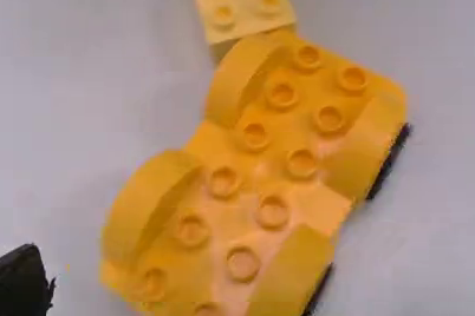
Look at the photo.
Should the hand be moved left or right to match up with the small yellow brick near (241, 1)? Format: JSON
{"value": "left"}
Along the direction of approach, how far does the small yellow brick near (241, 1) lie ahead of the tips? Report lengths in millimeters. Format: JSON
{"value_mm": 94}
